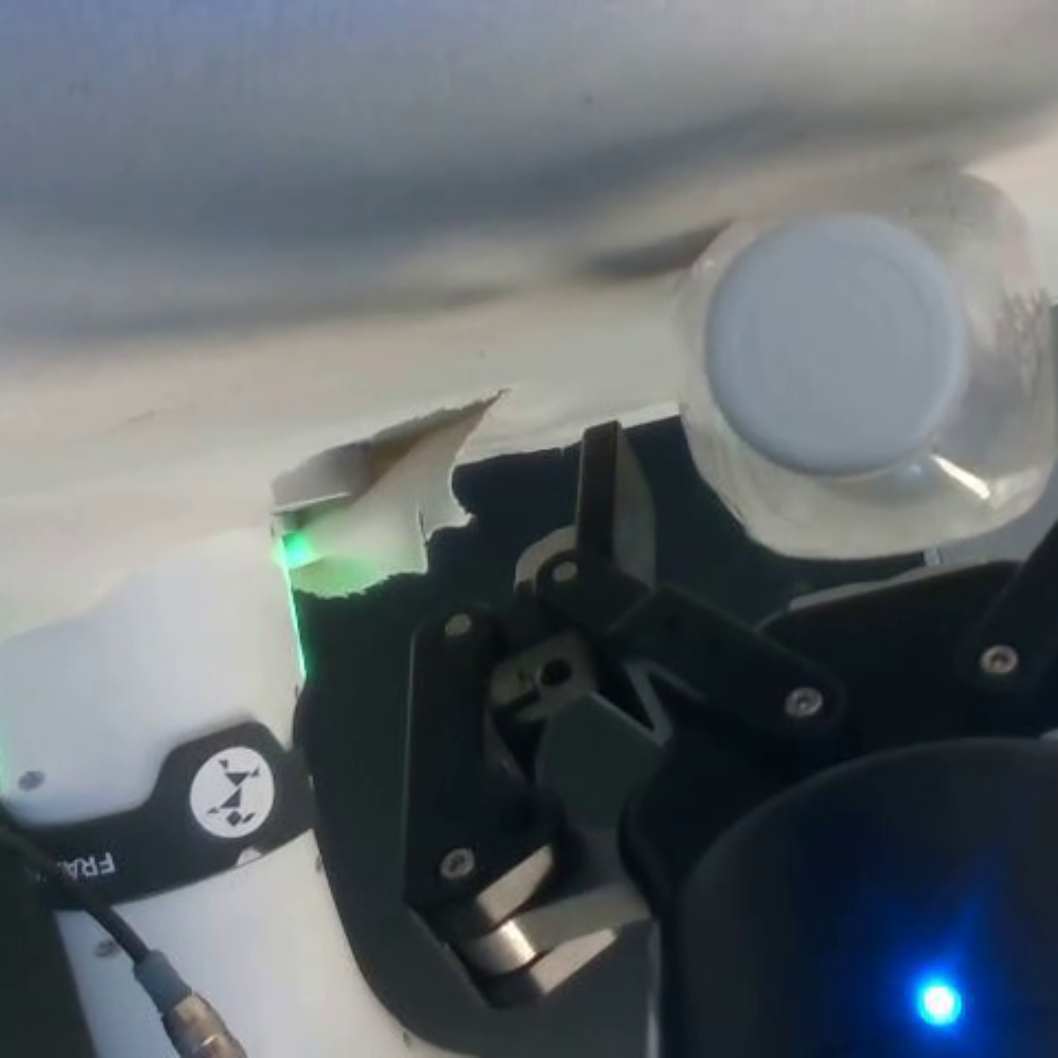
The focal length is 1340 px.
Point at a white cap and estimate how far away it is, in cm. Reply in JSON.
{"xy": [836, 320], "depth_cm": 15.9}
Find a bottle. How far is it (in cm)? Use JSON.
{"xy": [871, 386], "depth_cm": 15.9}
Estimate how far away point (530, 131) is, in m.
0.143
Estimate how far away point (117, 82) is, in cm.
10.3
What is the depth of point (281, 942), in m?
0.570
